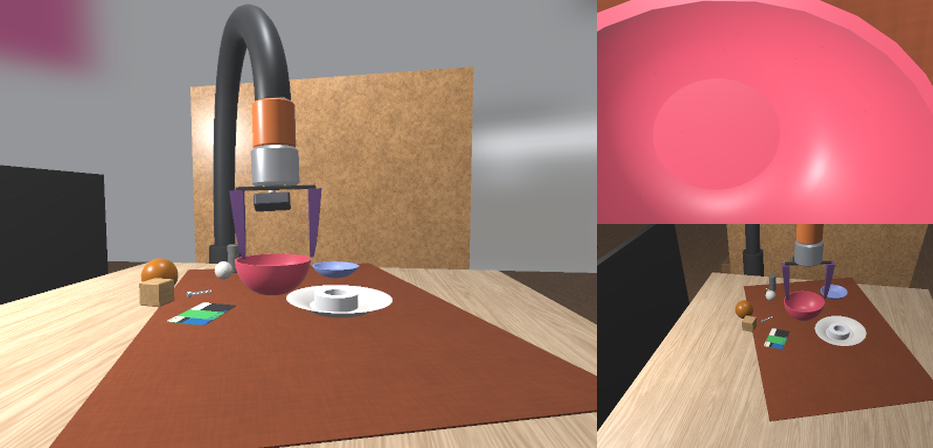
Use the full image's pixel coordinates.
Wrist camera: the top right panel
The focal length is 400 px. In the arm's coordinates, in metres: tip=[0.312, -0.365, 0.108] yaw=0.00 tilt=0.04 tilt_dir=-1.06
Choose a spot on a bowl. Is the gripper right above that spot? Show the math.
Bowl: pixel (724, 145)
Going straight down, the gripper lands at: (738, 108)
Gap right in the picture ~ -0.005 m
Gap up in the picture ~ -0.015 m
Picture right, in the arm's axes = (cos(yaw), sin(yaw)) = (cos(0.00), sin(0.00)) = (1.000, 0.000)
Picture up, in the arm's axes = (-sin(yaw), cos(yaw)) = (0.000, 1.000)
Move = gap right * picture right + gap up * picture up = -0.005 * (1.000, 0.000) + (-0.015) * (0.000, 1.000) = (-0.005, -0.015) m
New position = tip + move = (0.312, -0.365) + (-0.005, -0.015) = (0.307, -0.380) m
Length of the move = sqrt((-0.005)**2 + (-0.015)**2) = 0.016 m
Lined up (within 0.02 m)? 0.016 < 0.02, so yes
